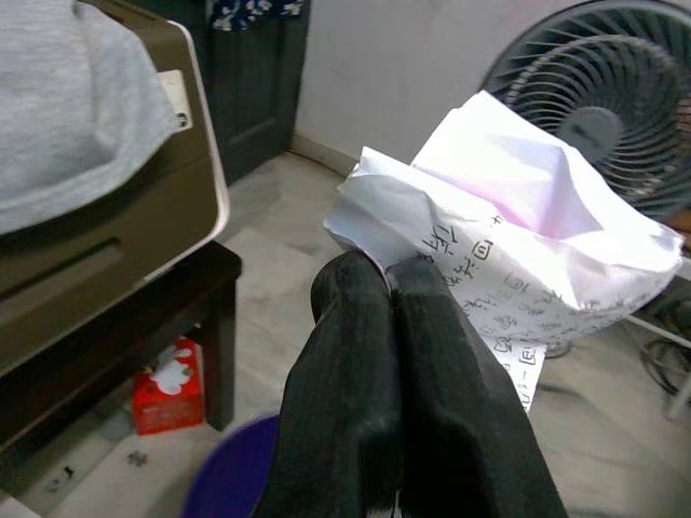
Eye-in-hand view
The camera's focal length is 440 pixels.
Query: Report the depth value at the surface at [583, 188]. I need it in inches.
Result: The depth is 4.0 inches.
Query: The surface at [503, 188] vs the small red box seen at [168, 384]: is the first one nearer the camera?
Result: Yep.
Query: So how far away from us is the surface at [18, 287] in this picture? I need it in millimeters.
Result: Its depth is about 302 millimeters.
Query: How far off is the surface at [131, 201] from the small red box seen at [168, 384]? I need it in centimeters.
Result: About 50.0 centimeters, straight-line.
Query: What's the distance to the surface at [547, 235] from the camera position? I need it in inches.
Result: Approximately 4.2 inches.
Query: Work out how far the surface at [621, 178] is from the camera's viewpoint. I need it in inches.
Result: I'd say 18.7 inches.
